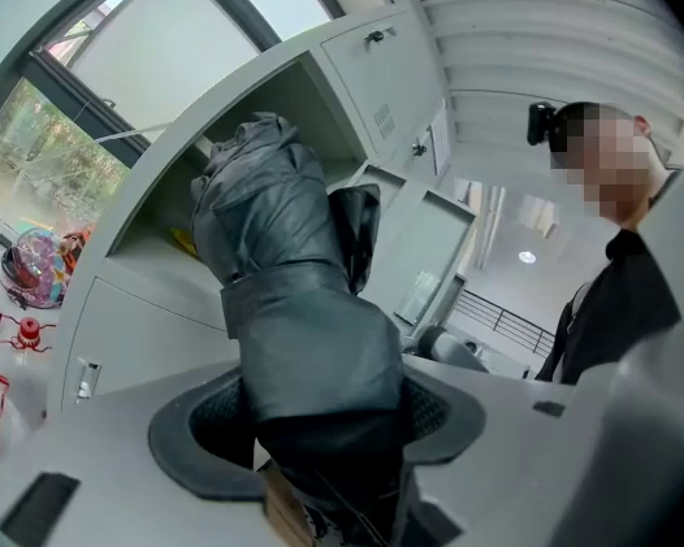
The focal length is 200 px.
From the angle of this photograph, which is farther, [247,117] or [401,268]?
[247,117]

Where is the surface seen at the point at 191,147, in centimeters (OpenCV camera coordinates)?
(-21.3, -18.4, 20.4)

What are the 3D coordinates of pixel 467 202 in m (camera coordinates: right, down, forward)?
(2.916, -1.614, 4.022)

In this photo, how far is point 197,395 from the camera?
0.196 feet

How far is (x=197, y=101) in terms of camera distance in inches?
5.80

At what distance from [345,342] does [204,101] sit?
29.7 cm

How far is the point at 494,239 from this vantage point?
4.831 meters

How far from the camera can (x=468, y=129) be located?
54.87 inches

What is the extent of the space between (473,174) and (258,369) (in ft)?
7.147

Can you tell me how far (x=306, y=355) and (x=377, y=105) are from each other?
1.625 ft

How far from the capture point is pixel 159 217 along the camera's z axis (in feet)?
1.400

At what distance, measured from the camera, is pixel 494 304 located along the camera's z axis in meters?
4.702

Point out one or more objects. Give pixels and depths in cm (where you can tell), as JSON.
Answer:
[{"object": "open locker", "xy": [187, 218], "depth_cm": 49.2}, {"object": "umbrella", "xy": [294, 309]}]

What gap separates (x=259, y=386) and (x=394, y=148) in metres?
0.542

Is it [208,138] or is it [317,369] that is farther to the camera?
[208,138]

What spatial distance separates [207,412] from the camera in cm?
5.9

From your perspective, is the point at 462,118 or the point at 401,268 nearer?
the point at 401,268

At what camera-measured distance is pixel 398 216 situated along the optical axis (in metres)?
0.350
